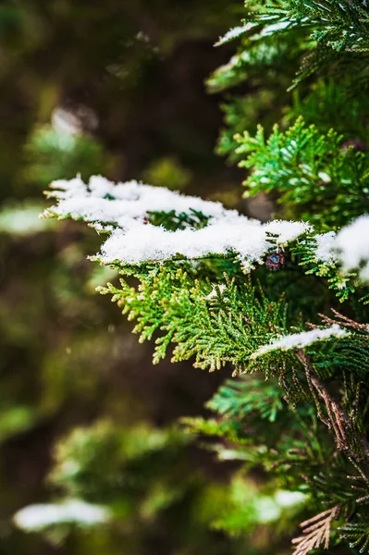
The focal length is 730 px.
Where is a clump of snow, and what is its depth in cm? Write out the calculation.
Position in the image: (157, 240)
Edges: (50, 208), (309, 230)
Span in pixels = sqrt((309 - 50)^2 + (230 - 208)^2) = 260 px
Real span: about 14.0 cm
Depth = focal length * real span / span in pixels = 730 * 14.0 / 260 = 39.3 cm
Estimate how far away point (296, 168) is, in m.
0.456
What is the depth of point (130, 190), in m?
0.477
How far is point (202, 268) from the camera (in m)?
0.431
